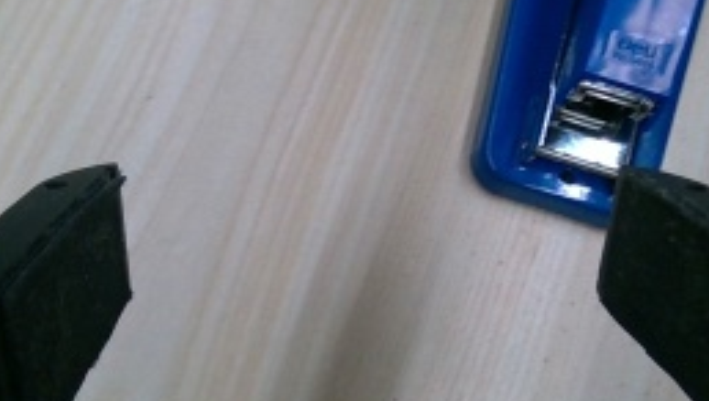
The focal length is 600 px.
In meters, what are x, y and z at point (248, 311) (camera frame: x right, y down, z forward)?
(-0.029, 0.030, 0.162)

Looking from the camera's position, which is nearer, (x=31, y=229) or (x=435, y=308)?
(x=31, y=229)

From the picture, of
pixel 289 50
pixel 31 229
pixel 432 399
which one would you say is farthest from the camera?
pixel 289 50

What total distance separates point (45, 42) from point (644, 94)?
169 mm

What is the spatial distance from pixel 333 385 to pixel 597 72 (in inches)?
4.12

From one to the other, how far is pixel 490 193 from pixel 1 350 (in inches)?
5.31

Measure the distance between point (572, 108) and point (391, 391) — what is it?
0.089 m

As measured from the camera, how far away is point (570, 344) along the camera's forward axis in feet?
0.540

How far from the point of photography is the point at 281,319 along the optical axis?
0.533ft

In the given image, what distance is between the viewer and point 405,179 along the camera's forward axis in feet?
0.567

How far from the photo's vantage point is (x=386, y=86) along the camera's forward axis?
17.9 cm

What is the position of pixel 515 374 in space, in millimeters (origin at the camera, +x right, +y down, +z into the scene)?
(43, 47, 162)

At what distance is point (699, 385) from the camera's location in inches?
3.33

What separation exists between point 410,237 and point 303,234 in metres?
0.030

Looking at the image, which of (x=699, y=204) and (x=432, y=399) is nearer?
(x=699, y=204)

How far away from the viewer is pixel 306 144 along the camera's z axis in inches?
6.84

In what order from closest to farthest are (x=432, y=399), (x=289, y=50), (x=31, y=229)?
(x=31, y=229) < (x=432, y=399) < (x=289, y=50)

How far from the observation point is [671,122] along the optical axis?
7.10 inches

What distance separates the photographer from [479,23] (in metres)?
0.185

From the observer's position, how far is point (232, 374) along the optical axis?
159mm

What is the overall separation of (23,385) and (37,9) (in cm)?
15.0

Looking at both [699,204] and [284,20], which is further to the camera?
[284,20]

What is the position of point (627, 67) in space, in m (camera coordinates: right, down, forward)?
(0.067, -0.033, 0.150)
